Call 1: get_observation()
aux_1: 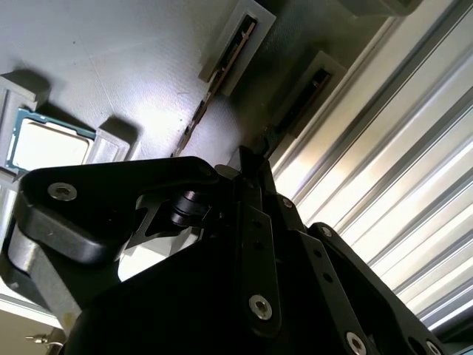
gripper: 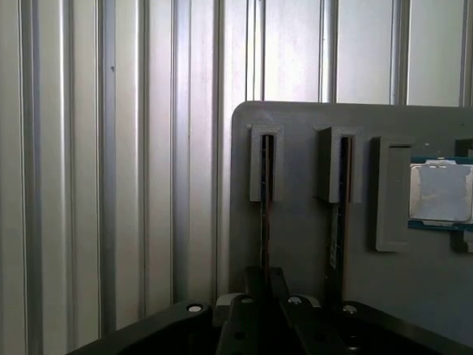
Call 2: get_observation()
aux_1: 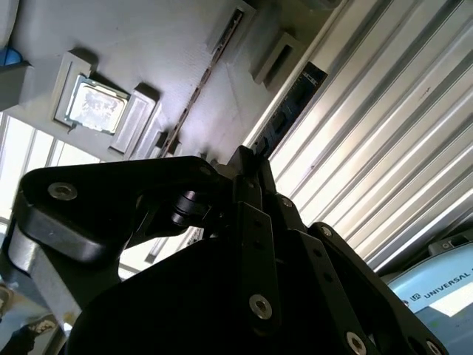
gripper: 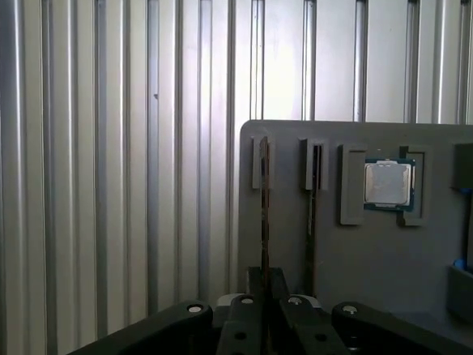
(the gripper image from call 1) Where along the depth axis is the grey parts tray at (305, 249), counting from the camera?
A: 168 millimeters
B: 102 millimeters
A
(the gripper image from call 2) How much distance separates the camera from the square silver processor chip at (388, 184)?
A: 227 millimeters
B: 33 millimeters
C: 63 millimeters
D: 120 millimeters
A
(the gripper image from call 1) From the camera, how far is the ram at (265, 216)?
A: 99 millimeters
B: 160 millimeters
B
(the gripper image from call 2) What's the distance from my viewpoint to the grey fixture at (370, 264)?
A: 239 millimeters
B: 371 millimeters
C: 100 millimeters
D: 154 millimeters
A
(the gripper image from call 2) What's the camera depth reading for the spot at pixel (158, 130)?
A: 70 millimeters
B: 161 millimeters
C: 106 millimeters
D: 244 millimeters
D
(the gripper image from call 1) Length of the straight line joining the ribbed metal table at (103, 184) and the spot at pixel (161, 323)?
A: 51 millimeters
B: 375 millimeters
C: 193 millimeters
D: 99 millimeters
D
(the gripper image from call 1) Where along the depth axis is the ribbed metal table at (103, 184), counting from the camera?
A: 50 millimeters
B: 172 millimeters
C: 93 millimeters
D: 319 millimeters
B
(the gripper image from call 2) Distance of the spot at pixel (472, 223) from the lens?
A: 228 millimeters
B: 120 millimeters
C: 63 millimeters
A
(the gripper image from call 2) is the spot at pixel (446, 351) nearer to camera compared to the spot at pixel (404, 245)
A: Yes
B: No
A
